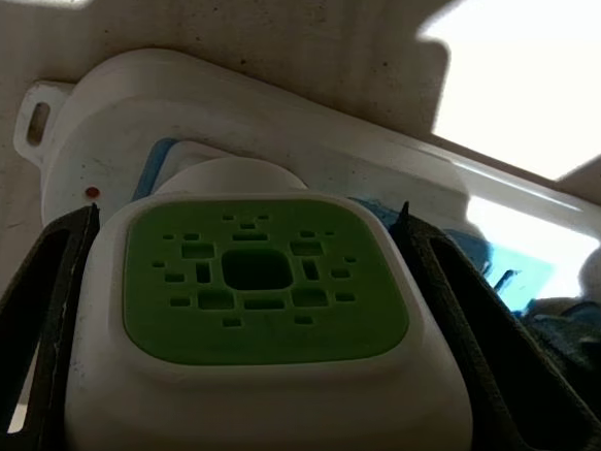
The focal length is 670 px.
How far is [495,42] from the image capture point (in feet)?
0.548

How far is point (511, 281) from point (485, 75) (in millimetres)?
49

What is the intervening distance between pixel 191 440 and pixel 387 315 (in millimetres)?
28

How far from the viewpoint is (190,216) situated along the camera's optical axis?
0.093 meters

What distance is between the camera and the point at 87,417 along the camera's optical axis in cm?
7.1

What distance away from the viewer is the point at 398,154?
0.491ft

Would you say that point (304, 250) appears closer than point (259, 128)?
Yes

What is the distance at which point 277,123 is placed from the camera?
5.24 inches

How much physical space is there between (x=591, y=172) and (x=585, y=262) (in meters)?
0.034

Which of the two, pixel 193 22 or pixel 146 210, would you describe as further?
pixel 193 22

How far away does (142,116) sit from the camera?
12.4 centimetres

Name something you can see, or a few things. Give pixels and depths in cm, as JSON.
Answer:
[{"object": "power strip", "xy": [248, 121], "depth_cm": 13.0}]

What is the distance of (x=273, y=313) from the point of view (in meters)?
0.080

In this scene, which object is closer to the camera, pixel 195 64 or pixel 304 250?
pixel 304 250

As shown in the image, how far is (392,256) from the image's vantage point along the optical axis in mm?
92

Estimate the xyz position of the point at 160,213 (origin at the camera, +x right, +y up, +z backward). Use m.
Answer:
(-0.020, 0.002, -0.093)

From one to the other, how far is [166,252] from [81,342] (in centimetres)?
1.6

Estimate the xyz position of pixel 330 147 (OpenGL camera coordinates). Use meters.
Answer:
(0.005, 0.015, -0.136)
